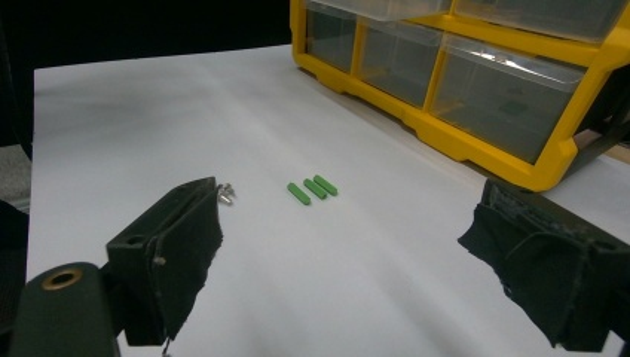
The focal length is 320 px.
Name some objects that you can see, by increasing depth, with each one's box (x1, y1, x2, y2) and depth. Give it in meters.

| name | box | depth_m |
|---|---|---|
| yellow drawer organizer | [291, 0, 630, 192] | 0.256 |
| green plastic peg | [314, 176, 339, 196] | 0.265 |

